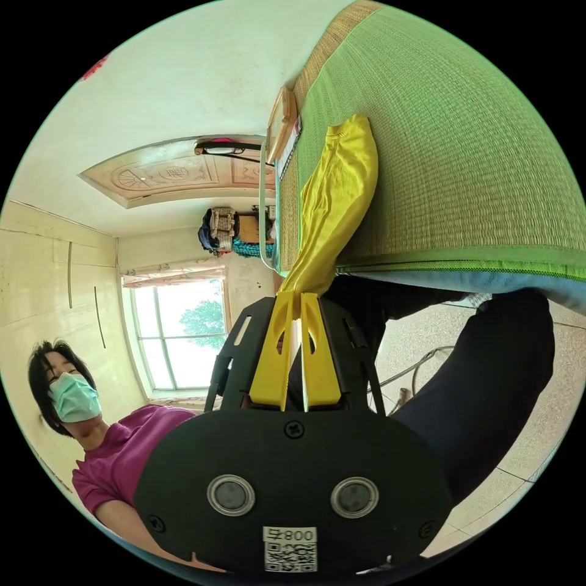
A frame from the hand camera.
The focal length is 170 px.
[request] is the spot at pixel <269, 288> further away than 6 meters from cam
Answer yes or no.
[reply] no
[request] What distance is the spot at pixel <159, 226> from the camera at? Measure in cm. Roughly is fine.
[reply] It's roughly 217 centimeters from the lens.
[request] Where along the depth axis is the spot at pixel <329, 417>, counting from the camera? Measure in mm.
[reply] Somewhere near 47 millimeters.
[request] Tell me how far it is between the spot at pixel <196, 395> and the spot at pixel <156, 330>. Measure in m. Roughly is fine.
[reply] Around 1.62 meters.
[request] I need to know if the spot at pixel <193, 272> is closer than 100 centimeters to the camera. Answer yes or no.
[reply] no
